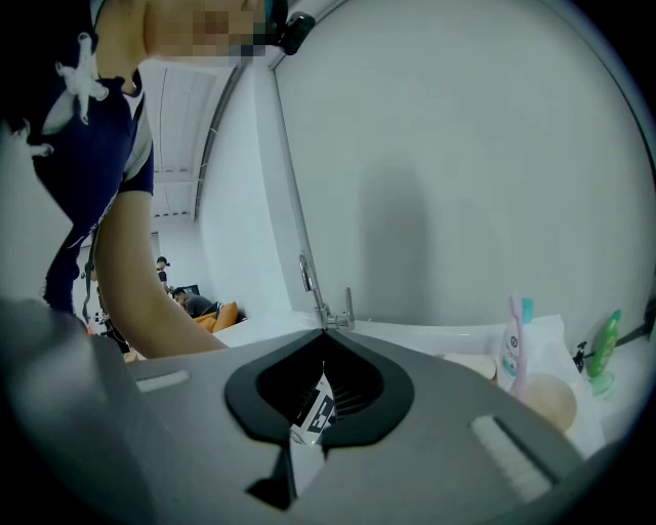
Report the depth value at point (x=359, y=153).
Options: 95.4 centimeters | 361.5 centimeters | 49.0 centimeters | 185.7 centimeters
49.0 centimeters
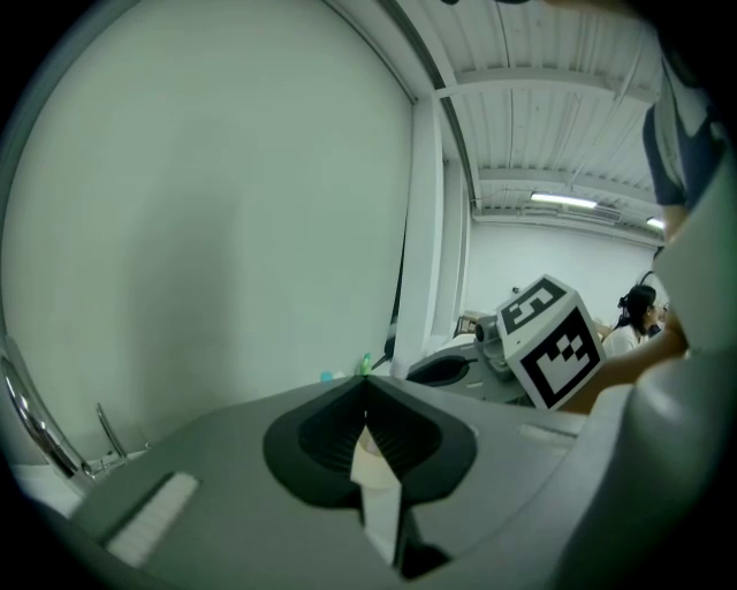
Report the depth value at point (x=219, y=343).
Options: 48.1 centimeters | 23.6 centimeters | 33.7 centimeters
33.7 centimeters
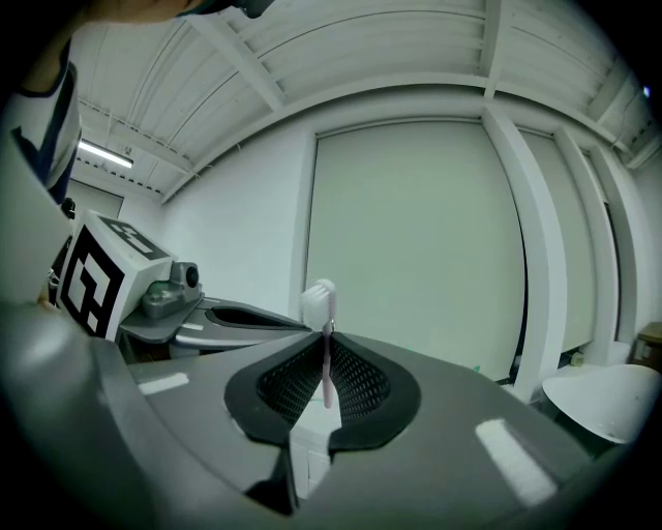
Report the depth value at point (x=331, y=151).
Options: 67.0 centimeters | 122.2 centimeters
122.2 centimeters
